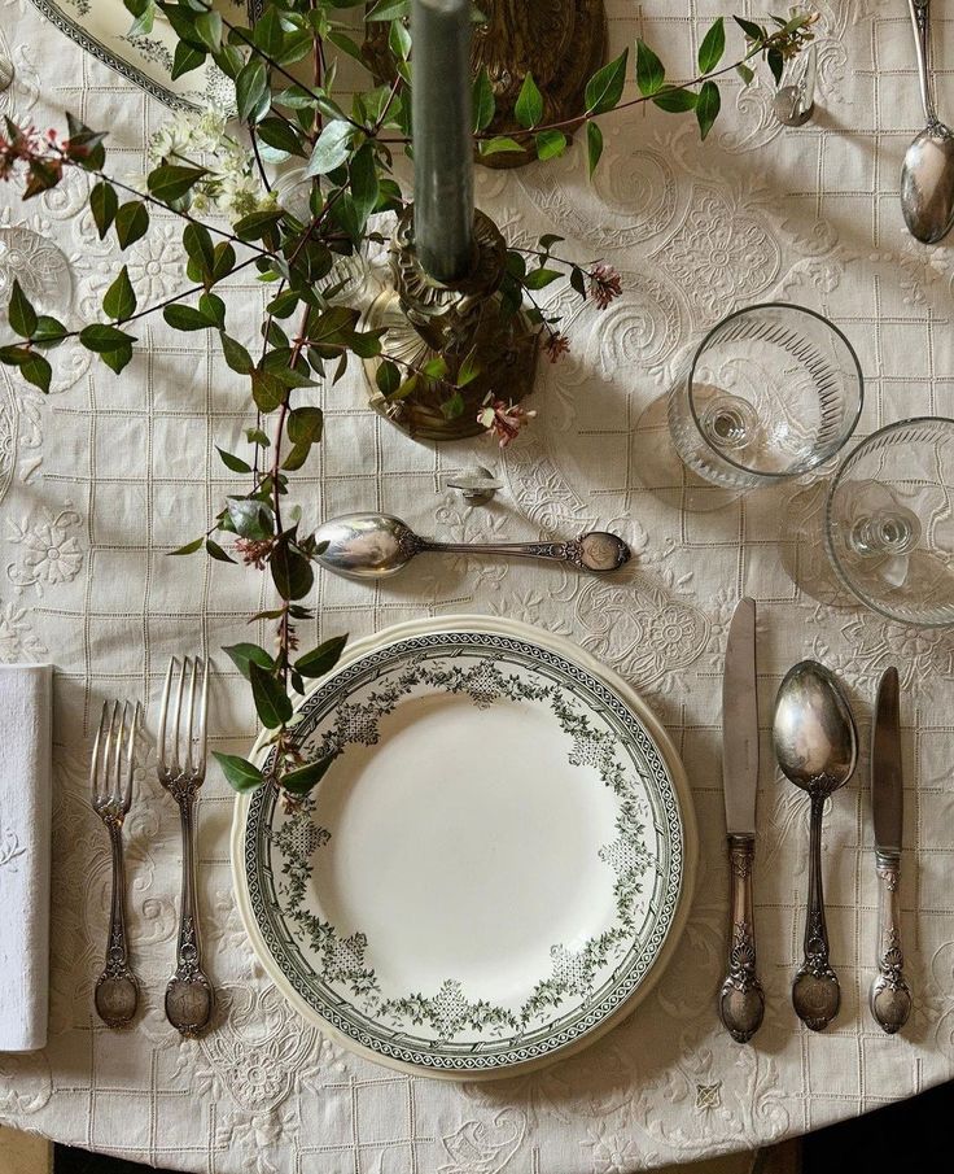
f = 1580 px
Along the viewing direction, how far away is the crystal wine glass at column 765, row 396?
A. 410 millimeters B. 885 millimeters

B.

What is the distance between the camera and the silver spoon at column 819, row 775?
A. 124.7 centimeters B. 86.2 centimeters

B.

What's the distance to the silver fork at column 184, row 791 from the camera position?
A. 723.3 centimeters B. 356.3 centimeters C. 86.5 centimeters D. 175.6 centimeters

C.

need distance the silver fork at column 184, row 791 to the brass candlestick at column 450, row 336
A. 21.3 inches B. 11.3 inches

B.

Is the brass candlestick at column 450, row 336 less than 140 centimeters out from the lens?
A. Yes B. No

A.

